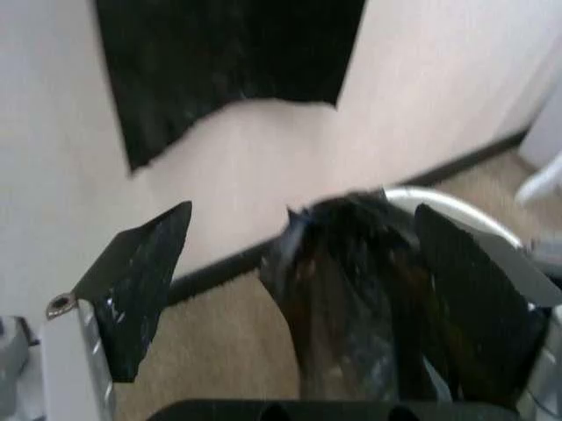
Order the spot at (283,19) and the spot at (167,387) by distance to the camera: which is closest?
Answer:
That's the spot at (283,19).
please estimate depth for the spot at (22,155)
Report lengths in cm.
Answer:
31.6 cm.
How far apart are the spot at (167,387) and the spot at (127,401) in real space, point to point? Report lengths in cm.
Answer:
About 6.1 cm apart.
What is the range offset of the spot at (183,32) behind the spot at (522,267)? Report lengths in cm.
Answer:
My estimate is 19.3 cm.
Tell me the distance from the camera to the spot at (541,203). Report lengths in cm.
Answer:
Depth: 80.7 cm.
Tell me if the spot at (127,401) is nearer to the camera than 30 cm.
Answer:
no
